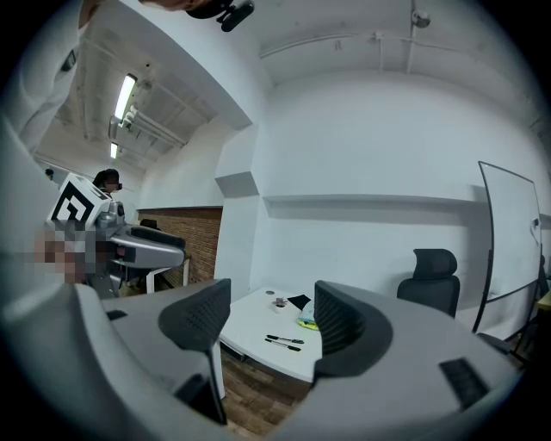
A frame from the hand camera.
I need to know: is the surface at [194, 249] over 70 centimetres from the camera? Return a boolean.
True
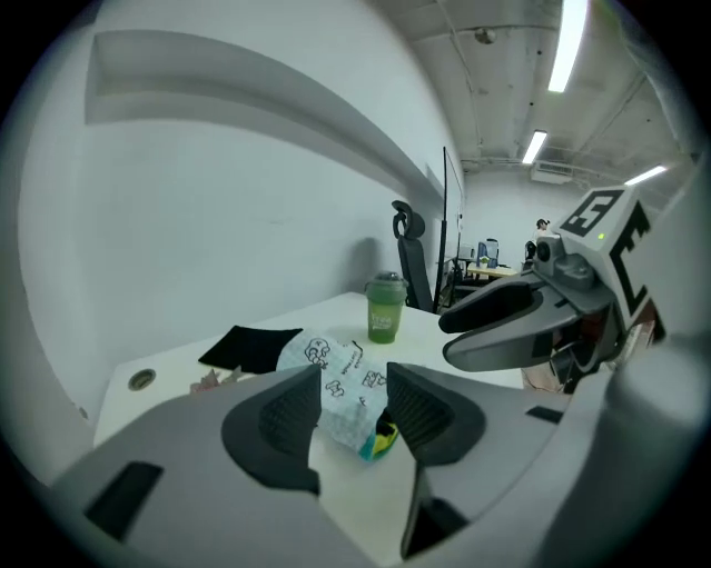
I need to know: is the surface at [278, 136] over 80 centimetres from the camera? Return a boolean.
False
